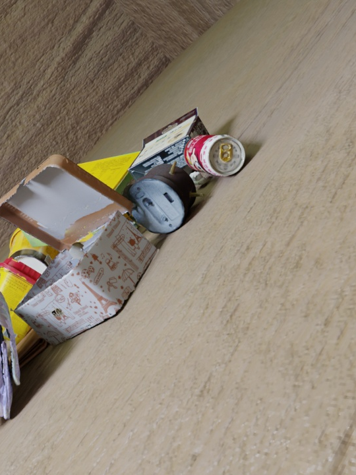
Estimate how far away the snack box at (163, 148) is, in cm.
96.5
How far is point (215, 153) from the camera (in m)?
0.795
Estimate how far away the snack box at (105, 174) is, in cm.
105.3
